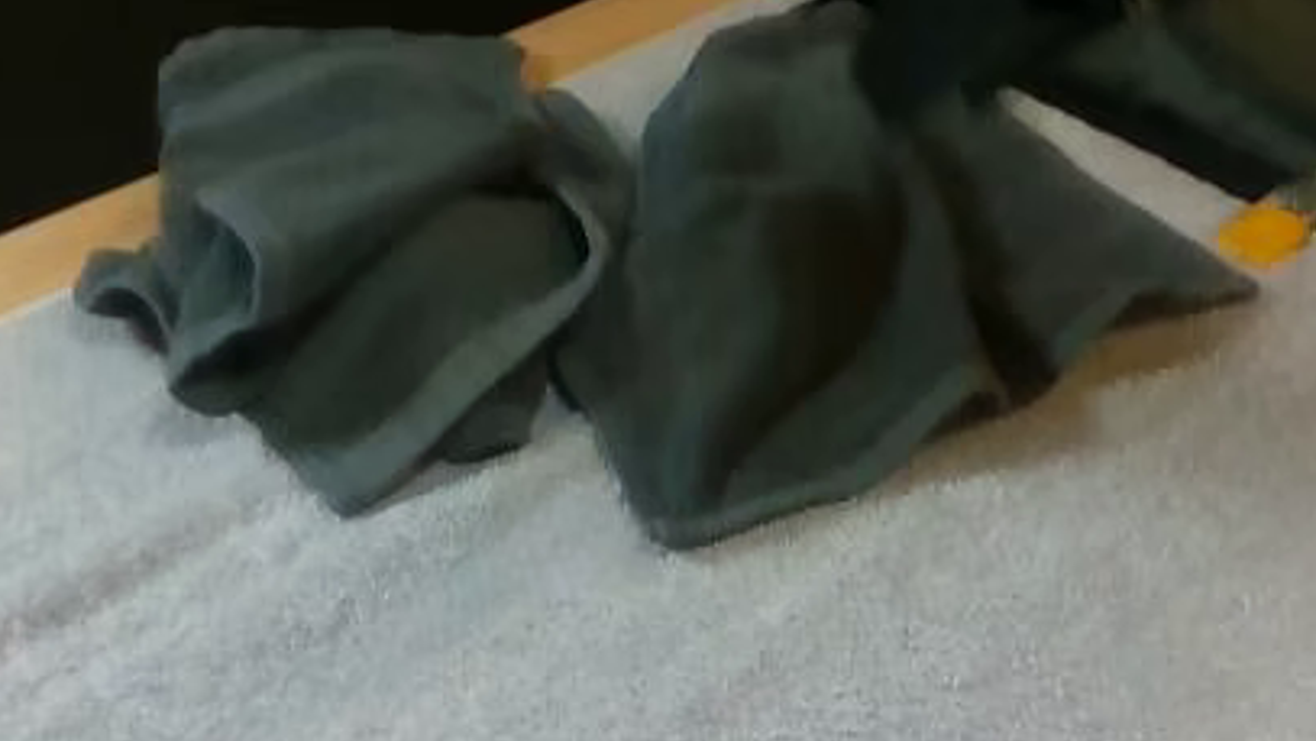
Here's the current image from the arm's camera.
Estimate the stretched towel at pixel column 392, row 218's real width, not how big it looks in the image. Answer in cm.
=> ~13.0 centimeters.
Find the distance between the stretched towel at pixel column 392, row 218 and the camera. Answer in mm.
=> ~551 millimeters.
